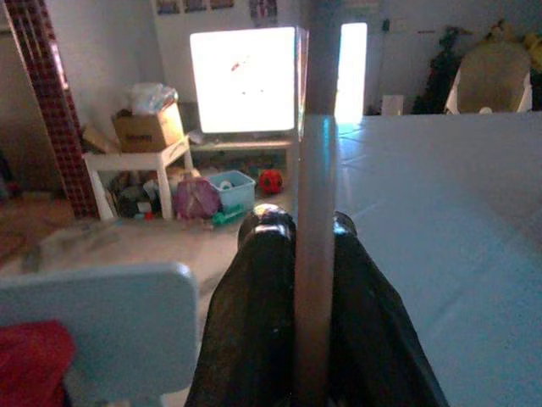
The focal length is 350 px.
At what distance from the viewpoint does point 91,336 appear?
0.399 m

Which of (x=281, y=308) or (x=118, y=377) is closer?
(x=281, y=308)

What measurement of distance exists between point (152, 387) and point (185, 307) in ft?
0.402

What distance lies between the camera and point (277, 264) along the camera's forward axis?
0.066 metres

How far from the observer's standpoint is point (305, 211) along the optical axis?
0.061 meters

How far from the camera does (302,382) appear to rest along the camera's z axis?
60 mm

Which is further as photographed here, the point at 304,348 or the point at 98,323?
the point at 98,323

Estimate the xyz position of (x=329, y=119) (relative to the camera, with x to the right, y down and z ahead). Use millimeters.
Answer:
(10, -15, 61)

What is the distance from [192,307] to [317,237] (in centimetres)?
38.3

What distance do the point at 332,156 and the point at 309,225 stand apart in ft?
0.042

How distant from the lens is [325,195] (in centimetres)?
6.0

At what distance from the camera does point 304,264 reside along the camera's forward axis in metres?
0.060

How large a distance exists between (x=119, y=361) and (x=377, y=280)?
0.440m

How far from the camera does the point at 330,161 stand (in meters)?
0.060

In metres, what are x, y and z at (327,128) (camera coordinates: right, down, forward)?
(0.009, -0.013, 0.061)

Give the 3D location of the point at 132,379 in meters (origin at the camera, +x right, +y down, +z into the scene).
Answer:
(-0.174, 0.216, 0.421)

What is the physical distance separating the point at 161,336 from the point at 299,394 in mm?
393

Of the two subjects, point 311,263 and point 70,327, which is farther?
point 70,327

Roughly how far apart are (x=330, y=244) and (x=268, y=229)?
0.065 ft

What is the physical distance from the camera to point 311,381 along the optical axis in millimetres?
61

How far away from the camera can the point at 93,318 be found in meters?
0.394
